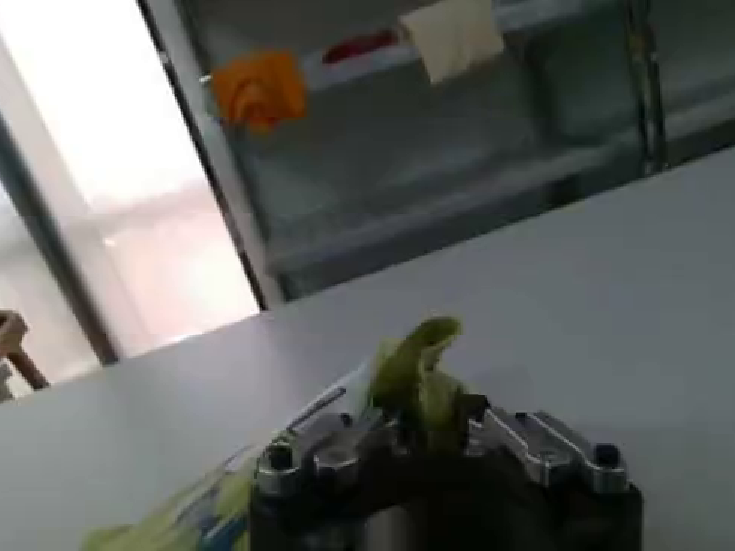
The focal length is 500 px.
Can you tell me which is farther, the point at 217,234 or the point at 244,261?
the point at 217,234

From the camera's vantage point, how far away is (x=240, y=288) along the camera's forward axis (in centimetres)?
176.9

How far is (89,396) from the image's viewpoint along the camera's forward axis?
54.7 cm

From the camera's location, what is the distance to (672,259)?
16.13 inches

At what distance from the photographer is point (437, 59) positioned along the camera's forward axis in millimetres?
1088

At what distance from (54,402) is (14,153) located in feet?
4.496

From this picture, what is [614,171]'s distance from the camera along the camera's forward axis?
1298mm

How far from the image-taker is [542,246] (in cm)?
53.8

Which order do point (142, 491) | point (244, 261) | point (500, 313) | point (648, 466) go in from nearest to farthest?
point (648, 466) → point (142, 491) → point (500, 313) → point (244, 261)

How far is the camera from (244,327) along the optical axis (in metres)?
0.603

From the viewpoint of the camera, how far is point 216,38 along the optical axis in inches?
54.60

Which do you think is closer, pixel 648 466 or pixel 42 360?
pixel 648 466

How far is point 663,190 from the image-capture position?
579 millimetres

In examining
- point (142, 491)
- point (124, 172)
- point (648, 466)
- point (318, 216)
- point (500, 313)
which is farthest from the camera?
point (124, 172)

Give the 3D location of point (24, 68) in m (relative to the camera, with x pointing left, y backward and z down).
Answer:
(1.018, -1.535, -0.617)

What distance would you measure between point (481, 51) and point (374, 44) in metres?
0.259

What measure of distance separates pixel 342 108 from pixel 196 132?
0.566 meters

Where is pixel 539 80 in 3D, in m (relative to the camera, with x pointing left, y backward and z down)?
(-0.522, -1.465, -0.591)

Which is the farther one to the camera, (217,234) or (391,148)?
(217,234)

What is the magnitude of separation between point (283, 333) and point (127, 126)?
135.0 cm

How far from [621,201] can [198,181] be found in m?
1.388

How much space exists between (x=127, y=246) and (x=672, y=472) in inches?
69.81

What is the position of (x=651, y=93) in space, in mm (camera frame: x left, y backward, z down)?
(-640, -1071, -410)
